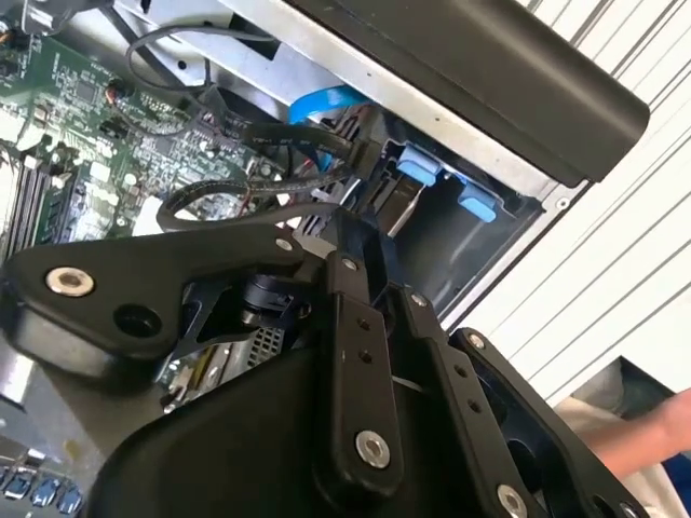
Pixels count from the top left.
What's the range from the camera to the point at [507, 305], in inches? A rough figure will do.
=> 16
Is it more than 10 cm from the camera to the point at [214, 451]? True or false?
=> false
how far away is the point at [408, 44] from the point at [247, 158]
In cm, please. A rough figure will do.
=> 20
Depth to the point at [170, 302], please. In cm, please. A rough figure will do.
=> 8
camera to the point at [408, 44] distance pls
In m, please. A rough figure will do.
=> 0.14
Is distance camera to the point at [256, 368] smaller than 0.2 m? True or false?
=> true
